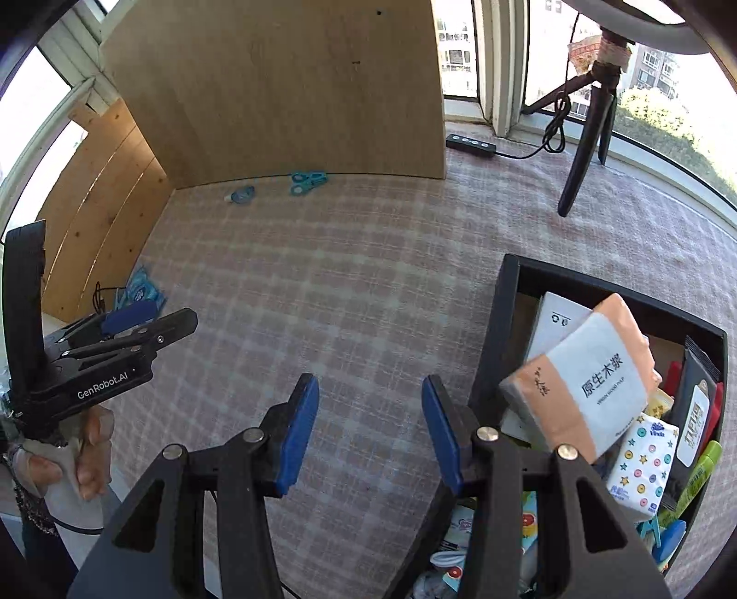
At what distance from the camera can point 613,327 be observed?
0.437ft

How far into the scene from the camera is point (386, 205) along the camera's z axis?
310mm

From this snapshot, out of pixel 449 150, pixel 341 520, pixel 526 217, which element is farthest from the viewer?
pixel 449 150

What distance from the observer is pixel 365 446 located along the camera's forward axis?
0.229 meters

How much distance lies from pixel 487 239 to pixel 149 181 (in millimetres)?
628

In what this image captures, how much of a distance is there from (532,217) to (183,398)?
0.467m

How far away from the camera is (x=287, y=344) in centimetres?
28.1

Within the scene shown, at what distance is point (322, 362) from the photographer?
0.265 meters

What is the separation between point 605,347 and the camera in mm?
131

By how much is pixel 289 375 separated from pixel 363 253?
14.7 cm

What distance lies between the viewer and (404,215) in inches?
11.78

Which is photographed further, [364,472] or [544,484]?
[364,472]

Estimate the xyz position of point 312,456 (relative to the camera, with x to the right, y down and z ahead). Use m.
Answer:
(-0.053, 0.139, 0.236)

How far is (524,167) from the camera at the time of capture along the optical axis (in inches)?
11.16

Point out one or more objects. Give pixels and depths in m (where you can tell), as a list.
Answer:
- orange-and-white tissue pack (594,383): 0.127 m
- black wipes pack (696,406)
- ring-light tripod (585,152)
- green bottle (696,475)
- black power strip (470,144): 0.298 m
- star-patterned tissue pack (645,461)

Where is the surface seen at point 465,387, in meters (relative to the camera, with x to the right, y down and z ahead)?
(0.082, 0.069, 0.226)

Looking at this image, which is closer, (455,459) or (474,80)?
(455,459)

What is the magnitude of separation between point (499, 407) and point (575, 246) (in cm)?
19.7
